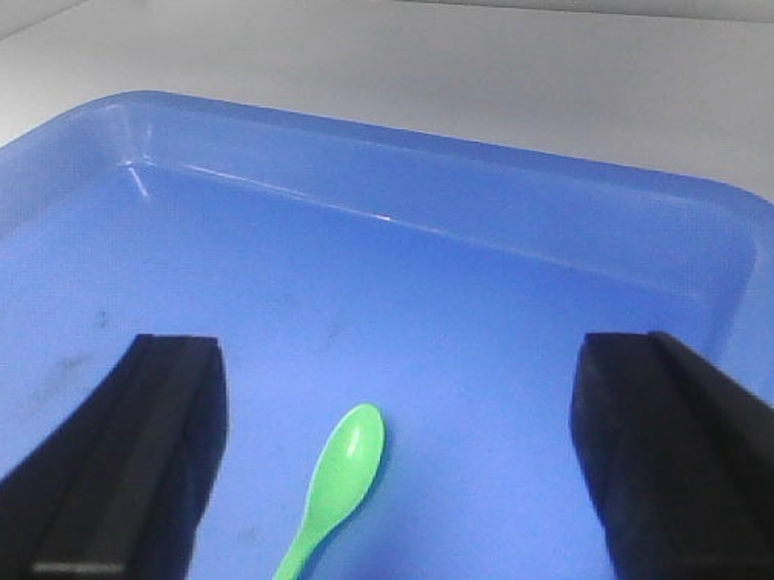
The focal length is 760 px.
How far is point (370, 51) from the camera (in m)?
0.457
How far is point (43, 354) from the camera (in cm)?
26.8
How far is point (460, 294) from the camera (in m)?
0.257
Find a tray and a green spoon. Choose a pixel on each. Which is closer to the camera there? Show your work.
Tray: pixel (420, 276), depth ≈ 26.9 cm
Green spoon: pixel (348, 463), depth ≈ 20.0 cm
Depths: 20.0 < 26.9
Closer to the camera: green spoon
